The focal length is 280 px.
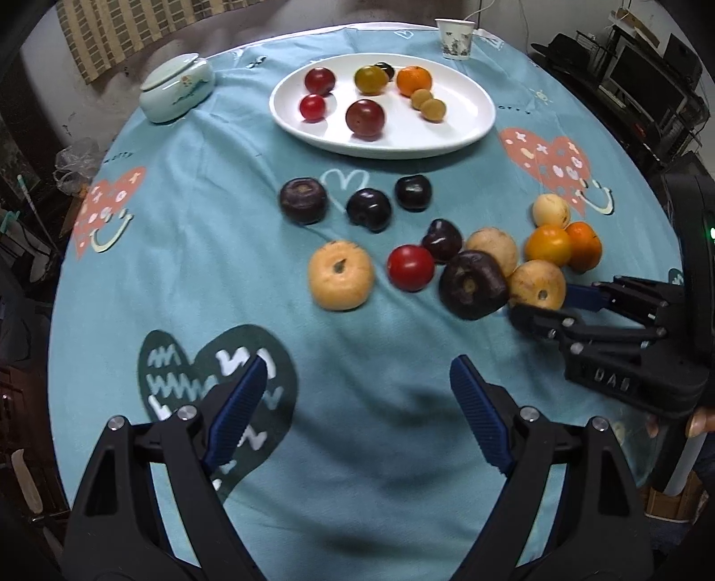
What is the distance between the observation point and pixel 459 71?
0.327 metres

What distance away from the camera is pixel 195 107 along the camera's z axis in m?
0.311

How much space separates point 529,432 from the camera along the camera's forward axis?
0.063m

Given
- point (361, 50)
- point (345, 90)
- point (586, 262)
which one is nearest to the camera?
point (586, 262)

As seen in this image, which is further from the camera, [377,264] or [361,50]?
[361,50]

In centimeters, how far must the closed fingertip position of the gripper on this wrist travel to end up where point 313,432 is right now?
6.9

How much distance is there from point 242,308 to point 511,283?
0.630 feet

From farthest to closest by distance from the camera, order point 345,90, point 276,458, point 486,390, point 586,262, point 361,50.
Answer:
point 361,50 → point 345,90 → point 586,262 → point 276,458 → point 486,390

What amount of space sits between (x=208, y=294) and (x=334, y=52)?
462 mm

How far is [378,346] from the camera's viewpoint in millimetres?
176

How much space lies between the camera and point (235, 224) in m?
0.217

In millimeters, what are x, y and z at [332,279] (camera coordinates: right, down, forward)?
(-15, -2, 169)

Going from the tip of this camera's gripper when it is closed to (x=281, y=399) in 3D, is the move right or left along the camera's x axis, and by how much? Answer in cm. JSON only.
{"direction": "left", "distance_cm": 4.9}

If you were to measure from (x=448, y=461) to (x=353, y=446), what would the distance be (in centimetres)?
6.3

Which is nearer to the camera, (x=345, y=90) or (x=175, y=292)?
(x=175, y=292)

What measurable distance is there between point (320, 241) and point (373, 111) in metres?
0.133

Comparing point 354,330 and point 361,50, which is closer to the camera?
point 354,330

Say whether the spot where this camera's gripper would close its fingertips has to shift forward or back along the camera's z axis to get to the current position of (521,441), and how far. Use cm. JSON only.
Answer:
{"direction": "back", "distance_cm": 6.7}

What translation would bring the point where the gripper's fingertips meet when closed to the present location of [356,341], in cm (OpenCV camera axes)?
(0.0, 0.3, 4.7)

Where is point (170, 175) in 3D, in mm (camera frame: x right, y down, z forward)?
(-218, -125, 247)

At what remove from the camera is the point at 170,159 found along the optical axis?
0.259 meters

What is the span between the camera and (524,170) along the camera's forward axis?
23.6cm

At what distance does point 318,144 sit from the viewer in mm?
216

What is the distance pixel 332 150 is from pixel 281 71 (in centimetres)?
26.9

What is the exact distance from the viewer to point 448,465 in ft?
0.462

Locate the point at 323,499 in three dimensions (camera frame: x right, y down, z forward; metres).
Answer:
(-0.022, 0.137, 0.133)

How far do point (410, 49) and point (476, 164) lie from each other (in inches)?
13.36
